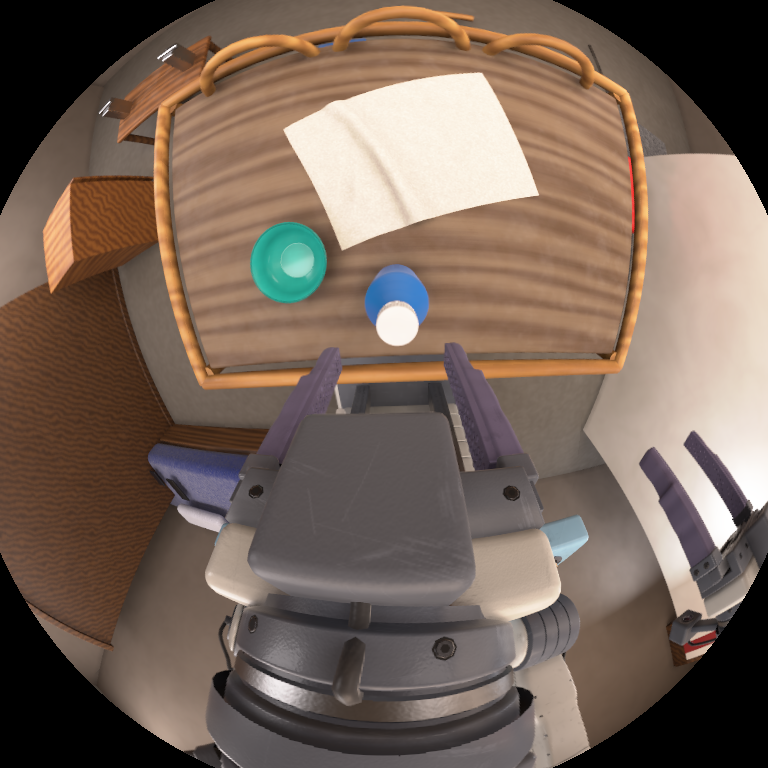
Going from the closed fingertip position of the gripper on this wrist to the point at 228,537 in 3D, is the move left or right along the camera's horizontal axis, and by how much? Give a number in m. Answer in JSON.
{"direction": "left", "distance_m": 0.043}

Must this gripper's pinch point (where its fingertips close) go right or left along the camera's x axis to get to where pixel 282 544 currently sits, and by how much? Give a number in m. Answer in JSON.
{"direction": "left", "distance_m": 0.019}

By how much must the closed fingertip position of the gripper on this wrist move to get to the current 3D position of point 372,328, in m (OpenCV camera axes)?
(-0.025, -0.076, 0.259)

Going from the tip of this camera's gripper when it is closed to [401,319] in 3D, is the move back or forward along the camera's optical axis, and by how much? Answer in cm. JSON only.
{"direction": "forward", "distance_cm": 2.6}

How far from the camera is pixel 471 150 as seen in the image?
0.26 m

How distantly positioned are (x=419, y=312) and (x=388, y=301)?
0.04 m

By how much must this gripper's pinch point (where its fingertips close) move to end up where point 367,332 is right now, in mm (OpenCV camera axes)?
(-34, -70, 263)

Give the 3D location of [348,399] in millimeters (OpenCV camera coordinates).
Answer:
(-155, 68, 1095)

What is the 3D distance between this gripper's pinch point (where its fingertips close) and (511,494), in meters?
0.13

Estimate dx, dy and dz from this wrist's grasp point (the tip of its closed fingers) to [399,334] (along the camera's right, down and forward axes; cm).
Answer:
(0.7, -2.1, 3.3)

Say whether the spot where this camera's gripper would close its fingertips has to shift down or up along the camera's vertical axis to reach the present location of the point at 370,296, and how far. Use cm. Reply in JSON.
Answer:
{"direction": "up", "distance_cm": 7.2}

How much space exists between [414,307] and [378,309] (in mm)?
34

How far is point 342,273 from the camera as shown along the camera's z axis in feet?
1.24

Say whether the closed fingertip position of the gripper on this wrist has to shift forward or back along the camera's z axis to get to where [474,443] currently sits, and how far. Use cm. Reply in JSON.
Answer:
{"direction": "back", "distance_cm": 7.5}

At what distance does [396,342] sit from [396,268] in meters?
0.14

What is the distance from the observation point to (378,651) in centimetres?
2.0

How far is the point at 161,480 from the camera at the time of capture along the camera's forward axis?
1269 mm

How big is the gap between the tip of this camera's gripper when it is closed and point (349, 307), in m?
0.27

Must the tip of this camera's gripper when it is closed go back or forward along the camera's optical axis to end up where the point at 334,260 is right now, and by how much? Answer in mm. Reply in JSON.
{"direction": "forward", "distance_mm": 199}

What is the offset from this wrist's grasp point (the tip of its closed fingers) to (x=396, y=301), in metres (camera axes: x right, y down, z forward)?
(0.005, -0.050, 0.037)
